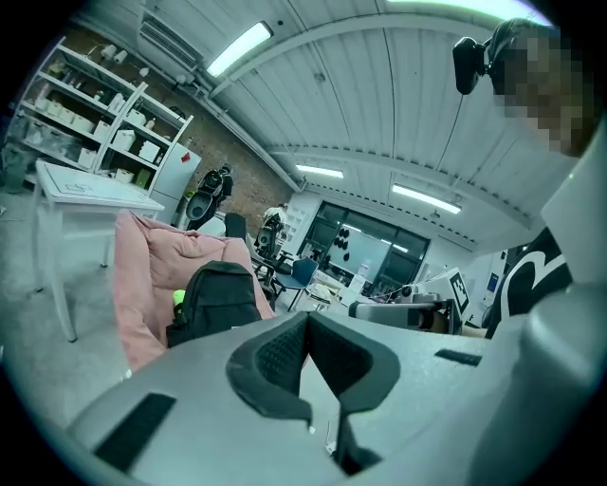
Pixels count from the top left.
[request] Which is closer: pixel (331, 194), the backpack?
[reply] The backpack
